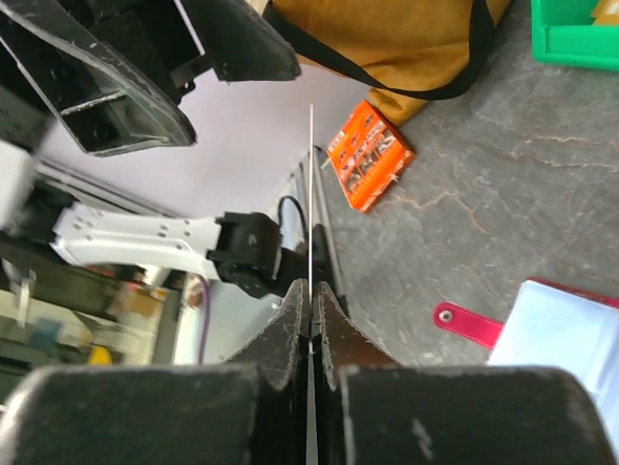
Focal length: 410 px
estimated 3D distance, pixel (25, 353) to pixel (93, 133)	190.4 in
closer to camera (pixel (210, 326) vs pixel (464, 4))	pixel (464, 4)
camera depth of pixel (387, 349)	15.8 in
farthest of pixel (25, 353) and pixel (595, 343)	pixel (25, 353)
